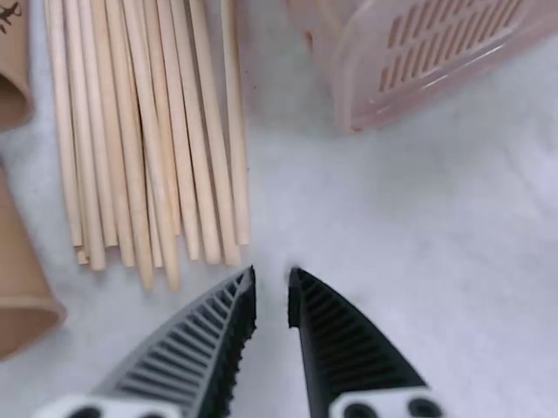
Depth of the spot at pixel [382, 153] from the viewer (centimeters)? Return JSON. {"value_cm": 16.0}
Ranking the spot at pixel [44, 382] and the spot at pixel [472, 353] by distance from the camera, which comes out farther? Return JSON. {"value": "spot at pixel [44, 382]"}
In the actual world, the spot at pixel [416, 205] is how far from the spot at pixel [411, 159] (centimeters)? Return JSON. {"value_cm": 1.9}
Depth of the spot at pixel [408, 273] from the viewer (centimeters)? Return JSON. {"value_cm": 15.6}
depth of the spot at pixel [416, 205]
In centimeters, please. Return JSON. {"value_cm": 15.8}
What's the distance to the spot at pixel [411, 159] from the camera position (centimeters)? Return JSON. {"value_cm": 15.9}
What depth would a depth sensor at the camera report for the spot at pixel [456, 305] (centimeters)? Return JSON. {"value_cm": 15.4}
